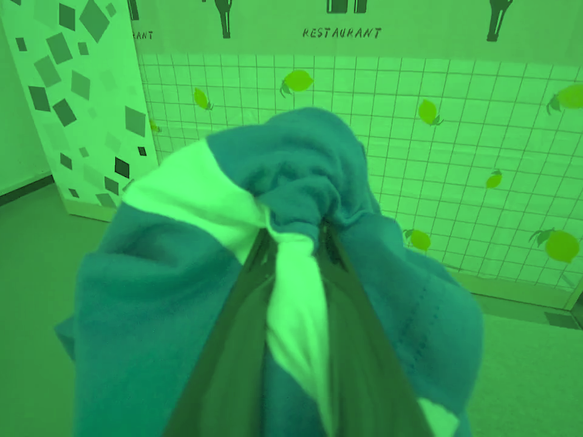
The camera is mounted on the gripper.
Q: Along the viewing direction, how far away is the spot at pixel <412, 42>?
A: 24.5 inches.
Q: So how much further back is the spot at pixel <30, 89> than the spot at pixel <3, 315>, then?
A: 5.8 inches.
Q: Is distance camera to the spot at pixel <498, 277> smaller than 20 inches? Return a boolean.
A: False
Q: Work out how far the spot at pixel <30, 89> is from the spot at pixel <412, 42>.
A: 47.7 inches.
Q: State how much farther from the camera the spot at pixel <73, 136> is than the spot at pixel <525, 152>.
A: 13.4 inches.
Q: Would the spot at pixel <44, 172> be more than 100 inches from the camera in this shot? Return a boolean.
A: False
